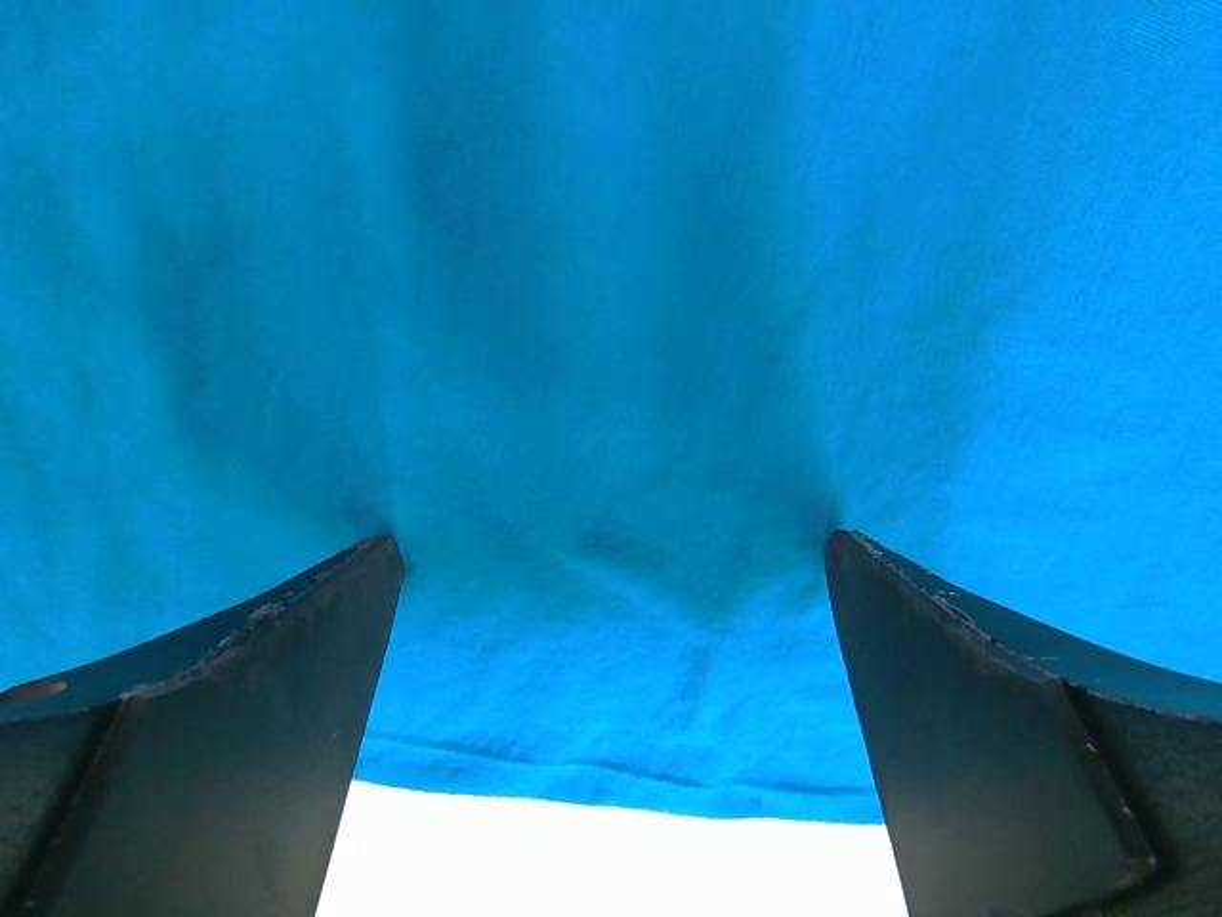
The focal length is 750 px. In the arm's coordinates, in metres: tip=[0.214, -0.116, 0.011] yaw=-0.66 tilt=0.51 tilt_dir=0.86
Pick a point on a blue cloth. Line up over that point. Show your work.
Blue cloth: pixel (608, 300)
Where the gripper would land: (608, 553)
Offset right in the picture ≈ 0.001 m
Offset up in the picture ≈ 0.051 m
Picture right, in the arm's axes = (cos(yaw), sin(yaw)) = (cos(-0.66), sin(-0.66)) = (0.790, -0.613)
Picture up, in the arm's axes = (-sin(yaw), cos(yaw)) = (0.613, 0.790)
Move = offset right × picture right + offset up × picture up = 0.001 × (0.790, -0.613) + 0.051 × (0.613, 0.790) = (0.032, 0.040) m
New position = tip + move = (0.214, -0.116) + (0.032, 0.040) = (0.246, -0.076) m
Length of the move = √(0.032² + 0.040²) = 0.051 m
Lined up before moving (within 0.02 m)? 0.051 ≥ 0.02, so no
